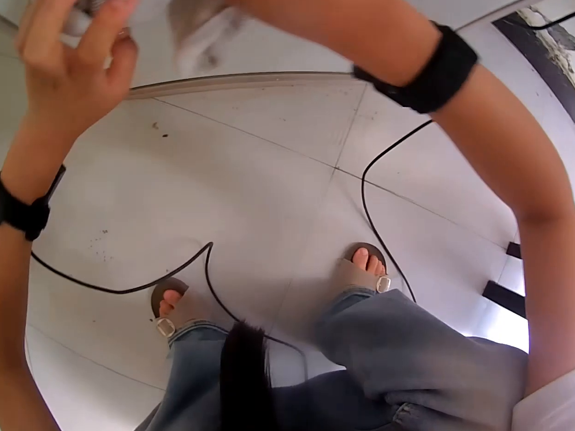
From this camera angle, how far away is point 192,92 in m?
0.440

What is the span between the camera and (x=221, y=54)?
189 mm

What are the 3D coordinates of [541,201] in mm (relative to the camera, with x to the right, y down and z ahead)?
(171, -8, 135)

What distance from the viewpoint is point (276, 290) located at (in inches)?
20.43

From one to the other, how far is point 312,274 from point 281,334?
5.53 inches

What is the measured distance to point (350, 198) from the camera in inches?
20.39

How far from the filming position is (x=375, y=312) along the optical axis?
342mm

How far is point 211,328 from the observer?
0.436 metres

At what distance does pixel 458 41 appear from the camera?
121 mm

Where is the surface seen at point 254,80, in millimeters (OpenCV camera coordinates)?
(-60, -234, 454)

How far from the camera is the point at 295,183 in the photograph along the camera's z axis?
0.508 meters

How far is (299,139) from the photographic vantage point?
0.494m

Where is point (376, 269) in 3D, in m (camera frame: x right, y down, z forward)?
(0.164, 0.102, 0.507)
